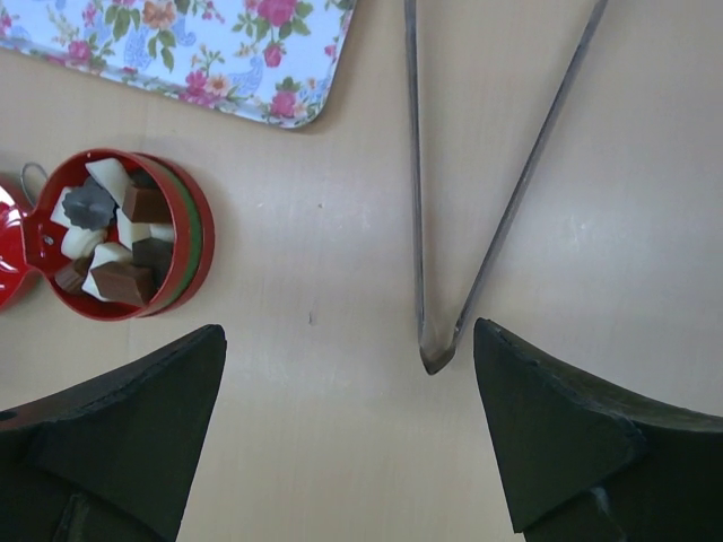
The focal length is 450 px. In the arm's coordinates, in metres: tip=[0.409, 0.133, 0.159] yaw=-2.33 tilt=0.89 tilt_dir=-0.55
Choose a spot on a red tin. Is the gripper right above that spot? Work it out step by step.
Red tin: at (31, 237)
Going straight down, the gripper lands at: (407, 304)
Offset right in the picture: about -0.245 m
Offset up in the picture: about 0.045 m
Picture right, in the arm's axes = (cos(yaw), sin(yaw)) = (cos(-2.33), sin(-2.33)) = (-0.688, -0.725)
Picture up, in the arm's axes = (-sin(yaw), cos(yaw)) = (0.725, -0.688)
Move = offset right * picture right + offset up * picture up = -0.245 * (-0.688, -0.725) + 0.045 * (0.725, -0.688) = (0.201, 0.147) m
Goal = tip + move = (0.409, 0.133) + (0.201, 0.147) = (0.610, 0.280) m
Distance to move = sqrt(0.201^2 + 0.147^2) = 0.249 m
Lined up (within 0.02 m)? 0.249 >= 0.02, so no
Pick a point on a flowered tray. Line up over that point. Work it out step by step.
Flowered tray: at (252, 59)
Going straight down, the gripper lands at: (407, 304)
Offset right in the picture: about -0.094 m
Offset up in the picture: about 0.154 m
Picture right, in the arm's axes = (cos(yaw), sin(yaw)) = (cos(-2.33), sin(-2.33)) = (-0.688, -0.725)
Picture up, in the arm's axes = (-sin(yaw), cos(yaw)) = (0.725, -0.688)
Move = offset right * picture right + offset up * picture up = -0.094 * (-0.688, -0.725) + 0.154 * (0.725, -0.688) = (0.176, -0.038) m
Goal = tip + move = (0.409, 0.133) + (0.176, -0.038) = (0.585, 0.095) m
Distance to move = sqrt(0.176^2 + (-0.038)^2) = 0.180 m
Lined up to begin with (within 0.02 m)? 0.180 >= 0.02, so no
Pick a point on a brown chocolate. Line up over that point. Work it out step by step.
Brown chocolate: at (124, 282)
Going straight down, the gripper lands at: (407, 304)
Offset right in the picture: about -0.161 m
Offset up in the picture: about 0.016 m
Picture right, in the arm's axes = (cos(yaw), sin(yaw)) = (cos(-2.33), sin(-2.33)) = (-0.688, -0.725)
Picture up, in the arm's axes = (-sin(yaw), cos(yaw)) = (0.725, -0.688)
Move = offset right * picture right + offset up * picture up = -0.161 * (-0.688, -0.725) + 0.016 * (0.725, -0.688) = (0.122, 0.106) m
Goal = tip + move = (0.409, 0.133) + (0.122, 0.106) = (0.531, 0.239) m
Distance to move = sqrt(0.122^2 + 0.106^2) = 0.162 m
Lined up to begin with (within 0.02 m)? 0.162 >= 0.02, so no
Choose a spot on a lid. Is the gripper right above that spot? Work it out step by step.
Lid: at (16, 273)
Going straight down, the gripper lands at: (407, 304)
Offset right in the picture: about -0.278 m
Offset up in the picture: about 0.021 m
Picture right, in the arm's axes = (cos(yaw), sin(yaw)) = (cos(-2.33), sin(-2.33)) = (-0.688, -0.725)
Picture up, in the arm's axes = (-sin(yaw), cos(yaw)) = (0.725, -0.688)
Move = offset right * picture right + offset up * picture up = -0.278 * (-0.688, -0.725) + 0.021 * (0.725, -0.688) = (0.206, 0.187) m
Goal = tip + move = (0.409, 0.133) + (0.206, 0.187) = (0.615, 0.320) m
Distance to move = sqrt(0.206^2 + 0.187^2) = 0.278 m
Lined up (within 0.02 m)? 0.278 >= 0.02, so no
